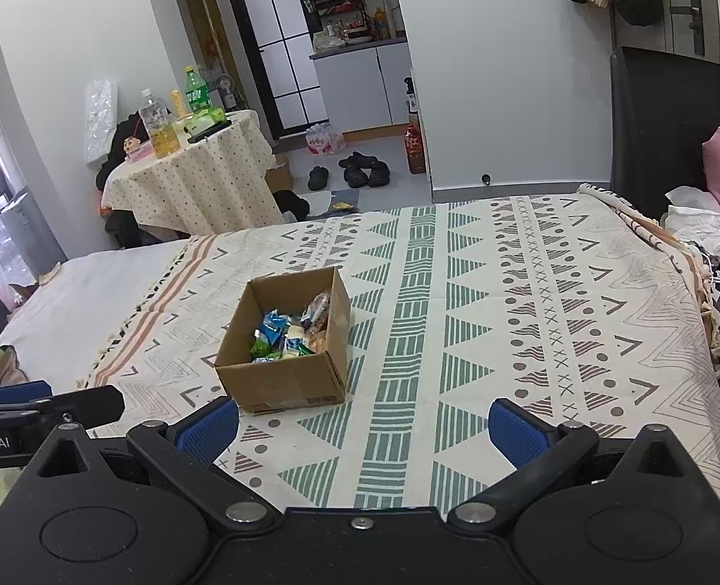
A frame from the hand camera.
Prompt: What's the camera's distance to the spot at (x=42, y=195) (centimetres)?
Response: 139.0 cm

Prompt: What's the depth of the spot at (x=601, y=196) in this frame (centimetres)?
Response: 72.5 cm

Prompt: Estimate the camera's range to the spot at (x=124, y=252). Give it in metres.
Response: 1.131 m

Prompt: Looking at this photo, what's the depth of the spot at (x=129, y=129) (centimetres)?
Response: 151.7 cm

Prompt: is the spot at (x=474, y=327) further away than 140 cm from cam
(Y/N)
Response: N

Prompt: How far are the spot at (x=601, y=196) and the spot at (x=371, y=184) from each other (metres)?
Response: 1.523 m

